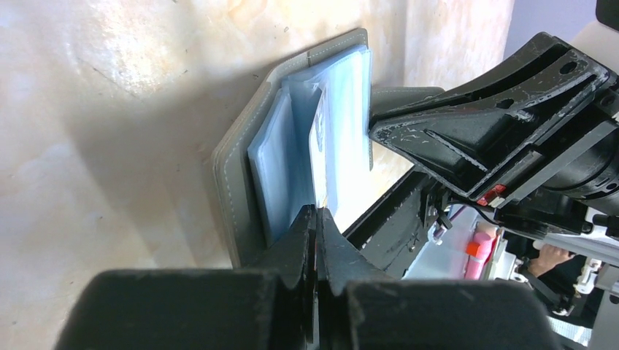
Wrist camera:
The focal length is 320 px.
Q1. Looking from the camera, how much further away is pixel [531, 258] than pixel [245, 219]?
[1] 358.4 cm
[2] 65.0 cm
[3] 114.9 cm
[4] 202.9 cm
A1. 3

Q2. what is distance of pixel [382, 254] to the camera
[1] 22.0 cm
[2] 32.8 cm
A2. 2

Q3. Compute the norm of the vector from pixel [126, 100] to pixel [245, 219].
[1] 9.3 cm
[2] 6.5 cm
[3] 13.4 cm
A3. 2

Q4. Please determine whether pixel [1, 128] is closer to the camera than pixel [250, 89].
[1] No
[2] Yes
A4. 2

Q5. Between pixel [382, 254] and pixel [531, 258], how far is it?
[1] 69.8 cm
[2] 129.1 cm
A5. 2

